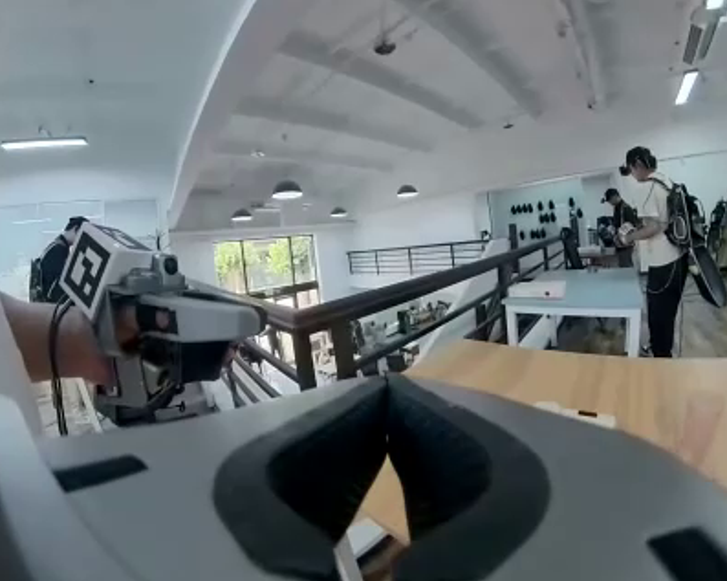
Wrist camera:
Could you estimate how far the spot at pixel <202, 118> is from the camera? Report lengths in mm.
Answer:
1502 millimeters
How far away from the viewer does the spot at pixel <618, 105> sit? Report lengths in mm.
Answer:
3154 millimeters
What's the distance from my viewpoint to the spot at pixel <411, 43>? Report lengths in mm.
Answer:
2682 millimeters
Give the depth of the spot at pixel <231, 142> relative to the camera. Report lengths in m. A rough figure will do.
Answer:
4.55 meters
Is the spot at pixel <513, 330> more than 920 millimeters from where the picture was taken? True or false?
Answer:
true
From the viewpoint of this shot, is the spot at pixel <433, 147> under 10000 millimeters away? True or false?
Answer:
true
